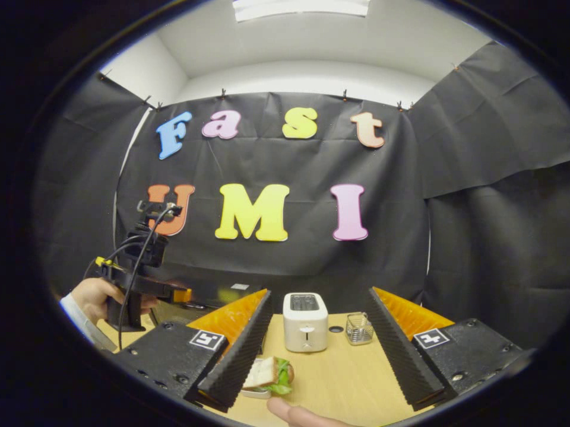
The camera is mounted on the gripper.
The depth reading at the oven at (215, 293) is 496 mm.
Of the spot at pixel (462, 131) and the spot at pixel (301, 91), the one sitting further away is the spot at pixel (301, 91).
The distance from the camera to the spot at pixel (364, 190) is 870 mm.
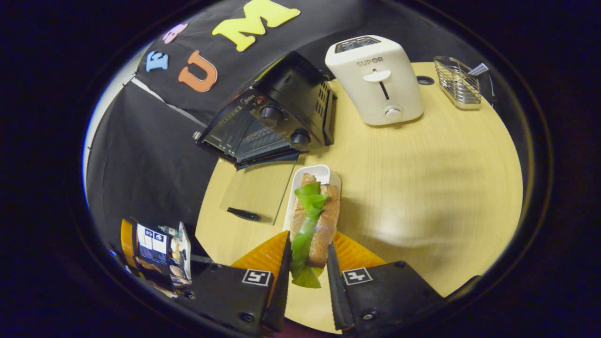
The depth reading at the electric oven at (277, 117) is 202 mm.
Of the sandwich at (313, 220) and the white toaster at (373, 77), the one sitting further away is the white toaster.
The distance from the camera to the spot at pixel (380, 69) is 138 mm.
